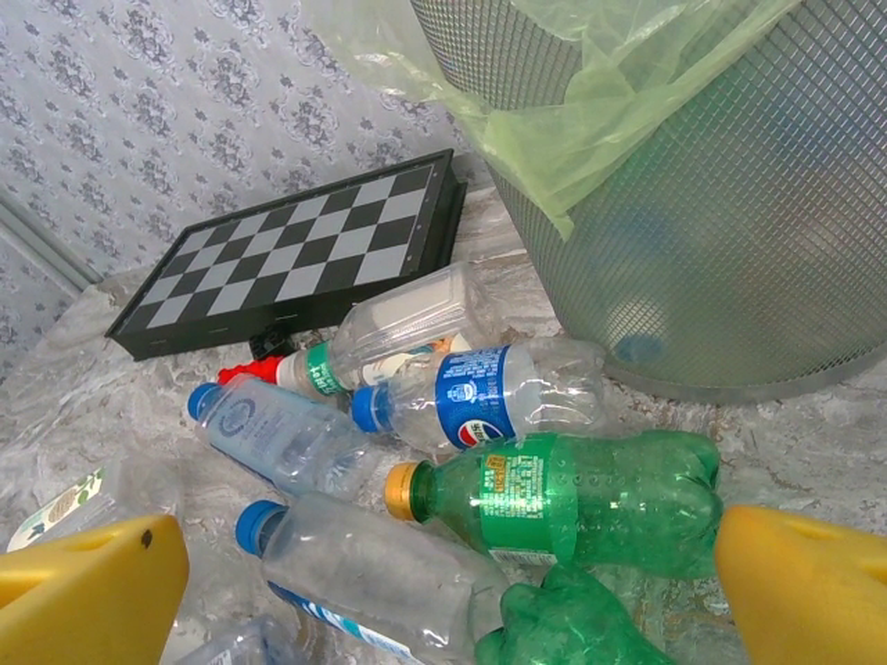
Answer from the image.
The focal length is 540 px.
Q1. Suppose someone at the camera is told the yellow cap @ <398, 484> is leftward of the blue cap @ <257, 522>. Were they told the truth?
A1. No.

Q2. In a swap of the green bottle @ <541, 499> and the blue cap @ <257, 522>, is the blue cap @ <257, 522>'s trip across the image toward the right or left?
A2. Right.

Q3. Starting at the yellow cap @ <398, 484> and applying the offset to the green bottle @ <541, 499> twice, on which side of the green bottle @ <541, 499> do you land, left or right?
A3. Right.

